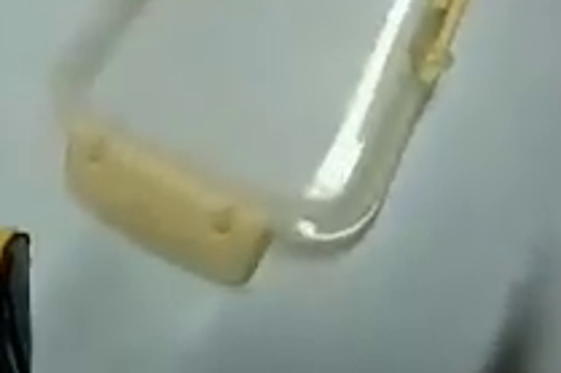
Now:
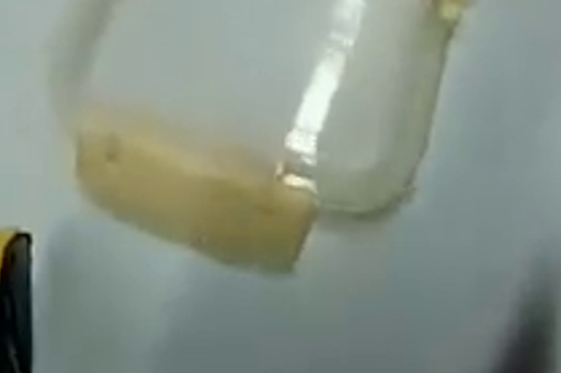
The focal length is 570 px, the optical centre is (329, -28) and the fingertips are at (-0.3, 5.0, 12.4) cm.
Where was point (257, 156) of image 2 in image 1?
[228, 178]
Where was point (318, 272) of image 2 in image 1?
[274, 292]
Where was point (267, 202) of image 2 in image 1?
[225, 222]
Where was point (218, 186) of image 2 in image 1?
[187, 203]
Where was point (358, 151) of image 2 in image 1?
[323, 184]
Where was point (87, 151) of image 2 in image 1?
[75, 155]
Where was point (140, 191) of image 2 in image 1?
[123, 196]
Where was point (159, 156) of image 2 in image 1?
[144, 166]
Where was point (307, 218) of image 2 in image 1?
[262, 241]
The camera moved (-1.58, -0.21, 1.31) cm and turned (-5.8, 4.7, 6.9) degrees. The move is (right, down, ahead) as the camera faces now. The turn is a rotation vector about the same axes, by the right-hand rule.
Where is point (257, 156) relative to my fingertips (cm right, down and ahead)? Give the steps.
Same point in image 1: (228, 178)
Lens distortion: noticeable, but triangulation still works here
With the camera's turn undone = (228, 178) rotated by (5.8, -4.7, -6.9) degrees = (205, 131)
Parallax in x = 205 - 257 = -52 px
Pixels from centre = 205 - 329 = -124 px
Depth = (focal length * move right - pixels from centre * move ahead) / parallax = (570 * (-1.58) - (-124) * 1.31) / (-52) = (-900.6 - (-162.44)) / (-52) = -738.16 / (-52) = 14.2 cm
Right of the camera ~ -1.9 cm
Down from the camera ~ 4.8 cm
From the fingertips = (right, down, depth) - fingertips = (-1.9, 4.8, 14.2) - (-0.3, 5.0, 12.4) = (-1.6, -0.2, 1.8) cm
Between the fingers? no
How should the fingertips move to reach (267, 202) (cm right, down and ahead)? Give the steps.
Same point in image 1: (225, 222)
Lens distortion: noticeable, but triangulation still works here
With the camera's turn undone = (225, 222) rotated by (5.8, -4.7, -6.9) degrees = (208, 172)
Parallax in x = 208 - 267 = -59 px
Pixels from centre = 208 - 329 = -121 px
Depth = (focal length * move right - pixels from centre * move ahead) / parallax = (570 * (-1.58) - (-121) * 1.31) / (-59) = (-900.6 - (-158.51)) / (-59) = -742.09 / (-59) = 12.6 cm
Right of the camera ~ -1.5 cm
Down from the camera ~ 5.4 cm
From the fingertips = (right, down, depth) - fingertips = (-1.5, 5.4, 12.6) - (-0.3, 5.0, 12.4) = (-1.2, 0.4, 0.2) cm
Between the fingers? yes
